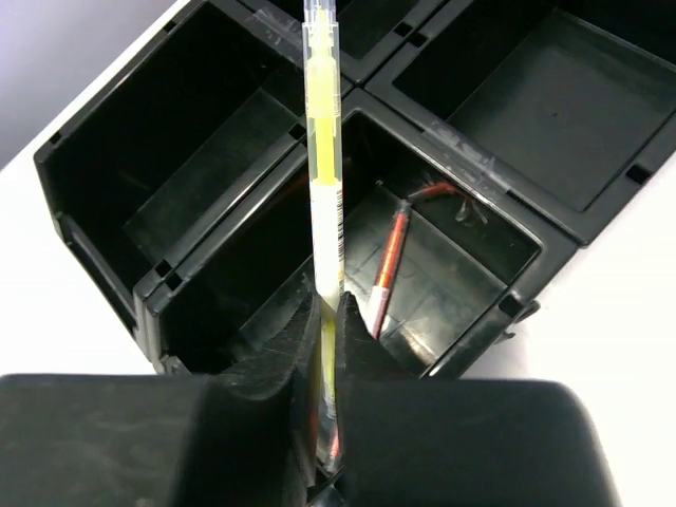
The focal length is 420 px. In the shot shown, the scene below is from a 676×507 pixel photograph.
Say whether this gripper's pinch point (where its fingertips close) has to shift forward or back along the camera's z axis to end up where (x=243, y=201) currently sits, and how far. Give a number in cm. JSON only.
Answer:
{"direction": "forward", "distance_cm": 3.8}

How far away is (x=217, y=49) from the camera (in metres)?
0.251

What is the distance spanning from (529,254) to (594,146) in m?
0.115

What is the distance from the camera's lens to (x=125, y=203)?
0.281 meters

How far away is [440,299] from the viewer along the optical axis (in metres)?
0.231

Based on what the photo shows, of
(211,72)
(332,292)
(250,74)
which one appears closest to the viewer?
(332,292)

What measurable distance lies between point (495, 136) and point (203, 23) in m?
0.183

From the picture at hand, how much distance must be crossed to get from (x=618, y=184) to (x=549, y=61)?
14.0cm

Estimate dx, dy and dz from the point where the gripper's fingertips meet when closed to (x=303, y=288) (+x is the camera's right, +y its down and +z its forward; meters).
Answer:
(-0.020, 0.004, 0.100)

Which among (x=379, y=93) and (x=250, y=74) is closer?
(x=379, y=93)

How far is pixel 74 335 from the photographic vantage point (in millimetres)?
279

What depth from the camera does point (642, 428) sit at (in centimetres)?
19.6

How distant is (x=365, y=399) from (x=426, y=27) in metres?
0.199

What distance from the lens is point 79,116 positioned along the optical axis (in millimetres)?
225

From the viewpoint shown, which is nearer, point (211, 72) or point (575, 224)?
point (575, 224)

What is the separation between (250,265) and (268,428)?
0.524ft

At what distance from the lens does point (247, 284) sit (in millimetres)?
223

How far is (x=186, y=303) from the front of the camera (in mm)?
192

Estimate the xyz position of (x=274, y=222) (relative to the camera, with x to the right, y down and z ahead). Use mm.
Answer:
(-35, -14, 201)

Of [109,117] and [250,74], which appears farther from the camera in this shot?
[250,74]

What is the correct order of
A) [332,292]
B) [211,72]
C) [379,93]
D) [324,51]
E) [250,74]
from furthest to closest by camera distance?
[250,74] → [211,72] → [379,93] → [332,292] → [324,51]

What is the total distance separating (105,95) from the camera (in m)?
0.225

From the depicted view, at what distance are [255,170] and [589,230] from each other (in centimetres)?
14.0

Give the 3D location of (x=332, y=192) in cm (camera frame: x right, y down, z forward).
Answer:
(-0.4, -1.7, 12.2)

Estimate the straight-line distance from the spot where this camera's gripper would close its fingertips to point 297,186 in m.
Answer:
0.069

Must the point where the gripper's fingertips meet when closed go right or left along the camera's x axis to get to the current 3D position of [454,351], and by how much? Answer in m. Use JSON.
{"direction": "right", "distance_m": 0.045}

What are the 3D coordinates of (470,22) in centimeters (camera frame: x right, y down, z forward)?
(6.1, -11.3, 20.4)
